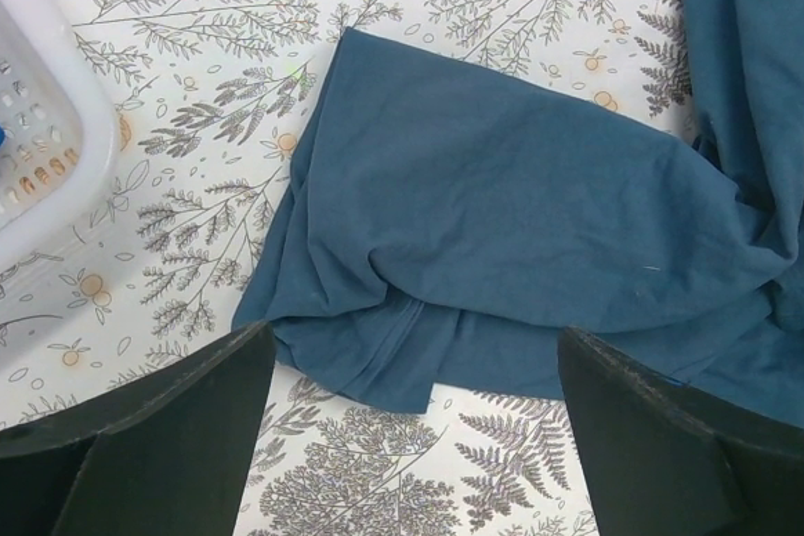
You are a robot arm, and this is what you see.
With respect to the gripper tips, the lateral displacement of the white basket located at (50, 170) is 20.8 centimeters to the left.
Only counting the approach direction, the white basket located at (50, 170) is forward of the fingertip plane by 15.5 centimeters.
